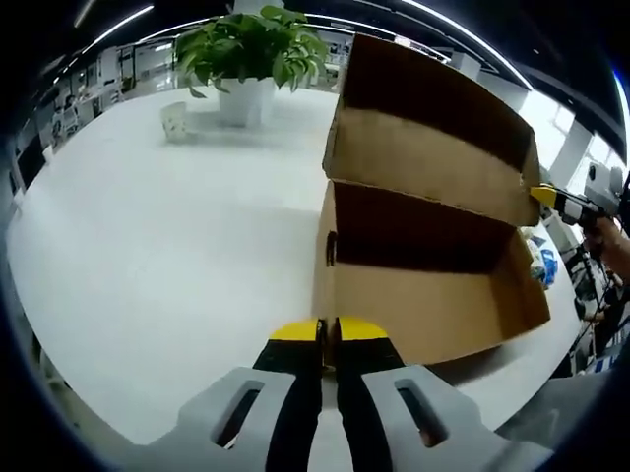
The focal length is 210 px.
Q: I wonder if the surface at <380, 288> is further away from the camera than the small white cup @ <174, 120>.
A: Nope.
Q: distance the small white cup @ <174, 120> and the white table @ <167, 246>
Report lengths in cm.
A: 31.8 cm.
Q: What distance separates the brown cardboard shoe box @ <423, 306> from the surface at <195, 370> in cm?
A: 24.4 cm.
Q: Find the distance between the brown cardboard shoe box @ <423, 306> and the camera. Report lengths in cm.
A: 20.4 cm.
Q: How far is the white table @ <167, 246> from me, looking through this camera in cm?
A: 20.3 cm.
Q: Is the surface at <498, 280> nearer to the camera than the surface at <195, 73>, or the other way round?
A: The surface at <498, 280>.
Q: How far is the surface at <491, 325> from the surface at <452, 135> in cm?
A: 25.7 cm.
